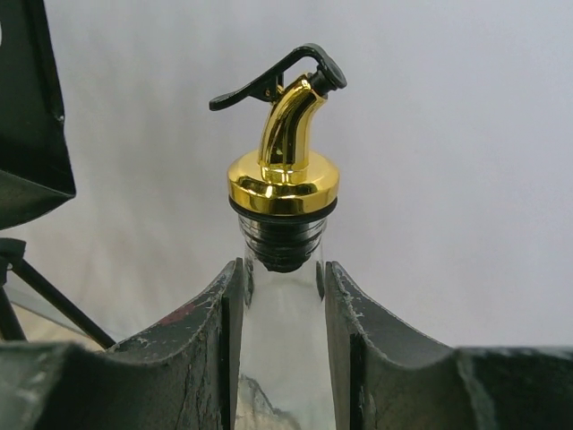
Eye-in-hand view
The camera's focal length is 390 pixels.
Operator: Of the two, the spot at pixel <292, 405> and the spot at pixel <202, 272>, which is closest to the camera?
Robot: The spot at pixel <292, 405>.
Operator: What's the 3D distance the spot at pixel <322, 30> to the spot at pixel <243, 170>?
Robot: Approximately 23.3 centimetres.
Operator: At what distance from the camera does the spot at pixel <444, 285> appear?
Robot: Approximately 36.4 centimetres.
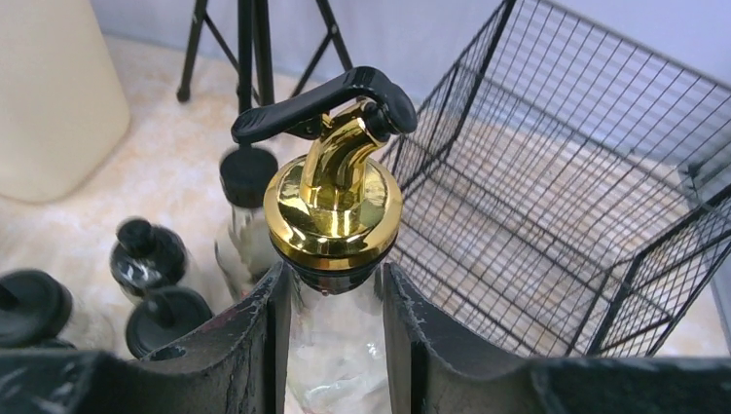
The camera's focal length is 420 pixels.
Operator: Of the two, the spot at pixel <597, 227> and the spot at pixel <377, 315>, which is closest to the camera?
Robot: The spot at pixel <377, 315>.
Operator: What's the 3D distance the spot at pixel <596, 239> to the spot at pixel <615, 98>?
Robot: Approximately 21.7 centimetres.
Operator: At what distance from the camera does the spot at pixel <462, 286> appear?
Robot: Approximately 47.6 centimetres.
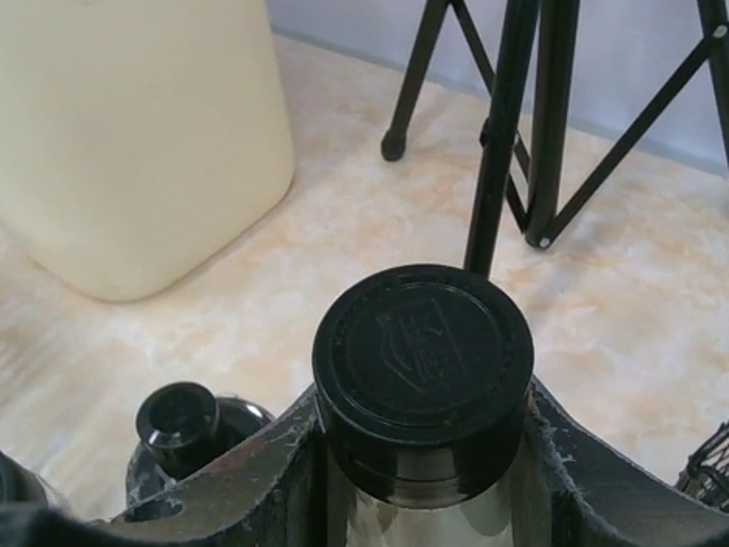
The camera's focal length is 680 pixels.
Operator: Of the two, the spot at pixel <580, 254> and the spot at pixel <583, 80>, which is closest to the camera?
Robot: The spot at pixel <580, 254>.
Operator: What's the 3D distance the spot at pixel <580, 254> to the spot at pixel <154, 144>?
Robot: Approximately 26.4 centimetres.
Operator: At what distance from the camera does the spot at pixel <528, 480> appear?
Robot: Approximately 10.5 centimetres.
